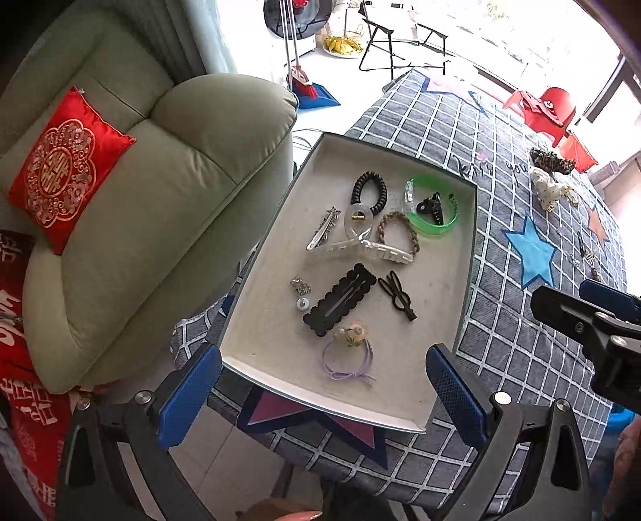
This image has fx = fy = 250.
- 3D distance between the surface at 148,404 and the surface at 329,364: 19 cm.
- lens-to-surface at 439,391 distance: 9 cm.
- the surface at 434,113 z distance from camera: 35 cm.
- distance between the surface at 284,431 and the surface at 134,295: 44 cm.
- distance from camera to the surface at 148,404: 6 cm.
- the surface at 284,431 observed depth: 21 cm.
